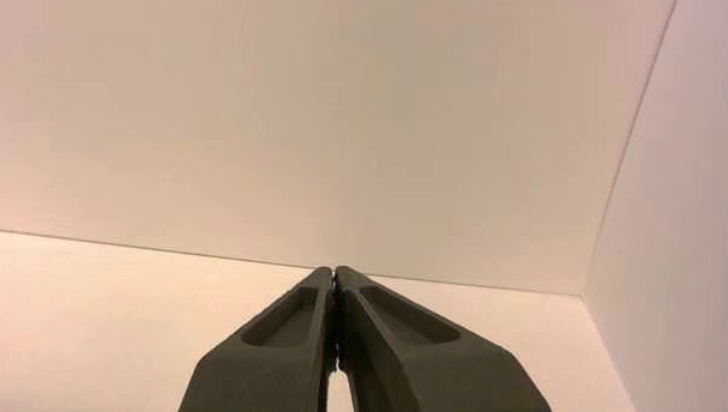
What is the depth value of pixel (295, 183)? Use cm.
65.3
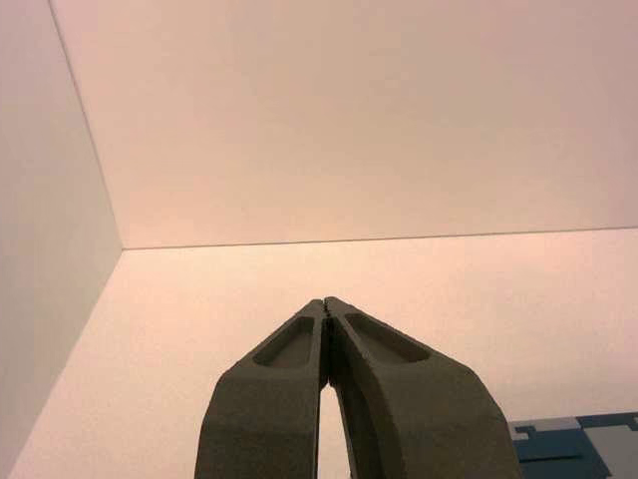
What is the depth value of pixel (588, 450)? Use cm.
33.9
